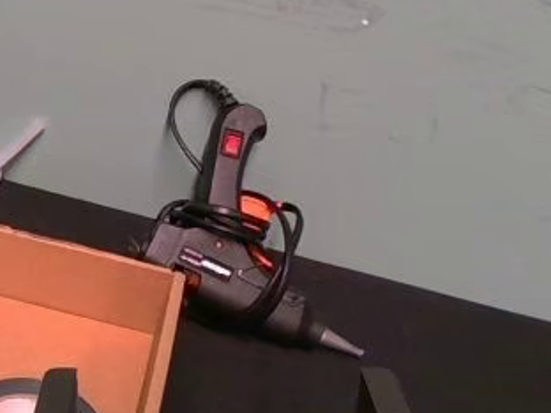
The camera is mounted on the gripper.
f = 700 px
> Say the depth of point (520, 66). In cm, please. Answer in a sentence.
The z-distance from the camera to point (520, 66) is 36.5 centimeters.
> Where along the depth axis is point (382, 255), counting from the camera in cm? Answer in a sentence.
Measured from the camera, point (382, 255) is 42.8 centimeters away.
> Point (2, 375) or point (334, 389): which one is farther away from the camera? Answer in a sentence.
Depth comparison of point (2, 375) and point (334, 389): the farther is point (334, 389).
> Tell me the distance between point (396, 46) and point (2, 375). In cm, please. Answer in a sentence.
A straight line from point (396, 46) to point (2, 375) would be 24.8 centimeters long.
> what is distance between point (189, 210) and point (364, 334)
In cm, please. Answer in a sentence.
The real-world distance between point (189, 210) and point (364, 334) is approximately 11.8 centimeters.
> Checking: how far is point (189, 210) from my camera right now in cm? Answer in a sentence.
Point (189, 210) appears at a camera distance of 34.9 centimeters.
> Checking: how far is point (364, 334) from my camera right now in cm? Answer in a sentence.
In camera coordinates, point (364, 334) has a depth of 38.6 centimeters.
